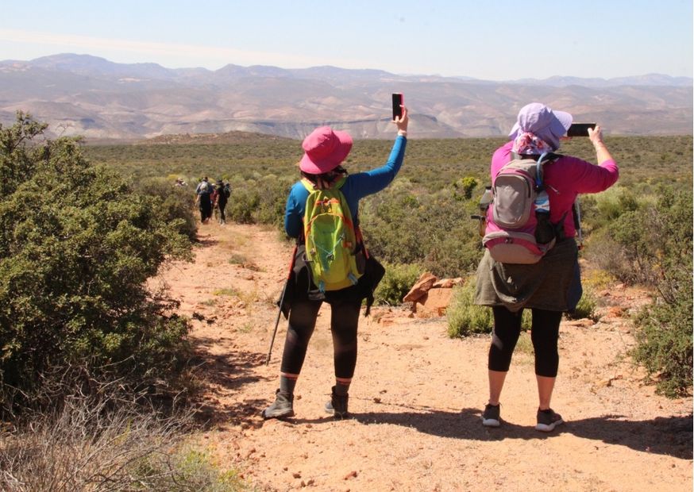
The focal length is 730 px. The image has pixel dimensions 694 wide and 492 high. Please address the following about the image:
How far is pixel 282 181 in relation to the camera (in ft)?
77.4

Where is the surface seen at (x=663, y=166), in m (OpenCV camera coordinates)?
(17.87, -4.51, 41.25)

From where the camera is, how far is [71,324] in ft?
14.1

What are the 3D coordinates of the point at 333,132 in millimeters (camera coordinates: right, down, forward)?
(-75, -644, 4156)

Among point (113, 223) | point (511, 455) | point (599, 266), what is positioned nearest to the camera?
point (511, 455)

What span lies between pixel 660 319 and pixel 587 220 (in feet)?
31.5

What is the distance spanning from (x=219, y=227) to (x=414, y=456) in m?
14.4

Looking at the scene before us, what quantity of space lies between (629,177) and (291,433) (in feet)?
98.1

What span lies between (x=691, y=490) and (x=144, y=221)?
4.29 m

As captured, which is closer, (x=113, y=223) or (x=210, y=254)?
(x=113, y=223)

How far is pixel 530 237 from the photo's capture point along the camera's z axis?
3.66m

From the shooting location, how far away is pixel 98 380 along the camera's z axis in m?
4.33

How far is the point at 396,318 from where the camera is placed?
766 cm

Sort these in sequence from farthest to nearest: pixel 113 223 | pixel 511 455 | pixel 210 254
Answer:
pixel 210 254
pixel 113 223
pixel 511 455

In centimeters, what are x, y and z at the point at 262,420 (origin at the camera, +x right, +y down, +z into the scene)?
(-53, 110, 459)

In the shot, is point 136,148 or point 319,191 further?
point 136,148

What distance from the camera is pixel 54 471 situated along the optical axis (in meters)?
2.86

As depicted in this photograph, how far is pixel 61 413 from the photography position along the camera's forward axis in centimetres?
399

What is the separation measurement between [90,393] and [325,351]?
2463 millimetres

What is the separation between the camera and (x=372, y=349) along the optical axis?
6359 millimetres

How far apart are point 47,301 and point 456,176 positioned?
3000cm

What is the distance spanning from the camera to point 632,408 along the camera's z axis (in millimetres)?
4523

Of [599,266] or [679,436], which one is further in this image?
[599,266]
